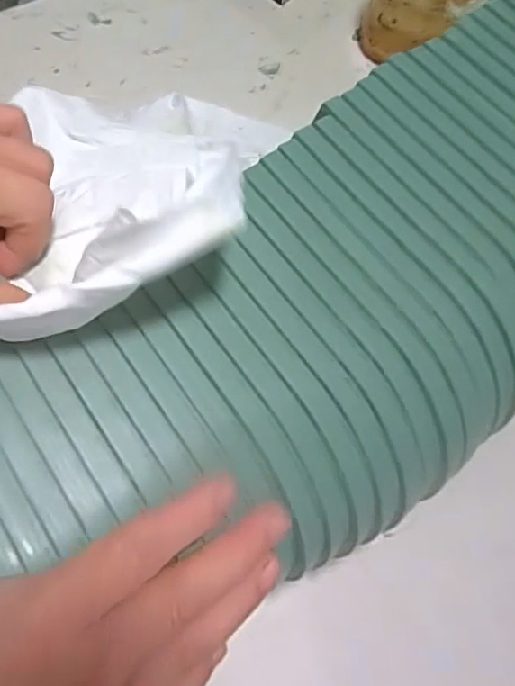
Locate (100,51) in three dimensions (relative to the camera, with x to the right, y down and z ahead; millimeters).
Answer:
(-140, -262, 460)

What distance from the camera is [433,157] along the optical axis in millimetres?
305

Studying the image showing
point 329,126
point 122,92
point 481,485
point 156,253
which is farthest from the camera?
point 122,92

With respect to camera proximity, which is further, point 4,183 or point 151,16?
point 151,16

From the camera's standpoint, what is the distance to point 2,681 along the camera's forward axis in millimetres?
209

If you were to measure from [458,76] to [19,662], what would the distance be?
33.3 cm

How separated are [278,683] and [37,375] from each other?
9.15 inches

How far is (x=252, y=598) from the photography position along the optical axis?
25.8 centimetres

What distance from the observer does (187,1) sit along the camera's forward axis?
1.595 feet

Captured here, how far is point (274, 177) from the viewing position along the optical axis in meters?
0.287

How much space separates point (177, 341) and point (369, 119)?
15.8 cm

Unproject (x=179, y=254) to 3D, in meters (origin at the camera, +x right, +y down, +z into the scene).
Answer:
(-0.029, -0.034, 0.208)

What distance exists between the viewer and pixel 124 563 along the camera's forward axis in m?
0.226

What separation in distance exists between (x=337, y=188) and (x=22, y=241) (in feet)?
0.519

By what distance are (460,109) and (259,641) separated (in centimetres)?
31.9

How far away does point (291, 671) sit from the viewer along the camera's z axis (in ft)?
1.238

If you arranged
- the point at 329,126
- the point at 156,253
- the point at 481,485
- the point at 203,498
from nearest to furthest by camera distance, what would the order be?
the point at 156,253
the point at 203,498
the point at 329,126
the point at 481,485

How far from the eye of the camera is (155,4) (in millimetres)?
479

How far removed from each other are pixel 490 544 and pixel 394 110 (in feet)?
0.842

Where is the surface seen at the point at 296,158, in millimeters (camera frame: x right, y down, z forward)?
(21, -97, 293)

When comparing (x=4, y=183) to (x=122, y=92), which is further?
(x=122, y=92)

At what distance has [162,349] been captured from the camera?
0.264 metres
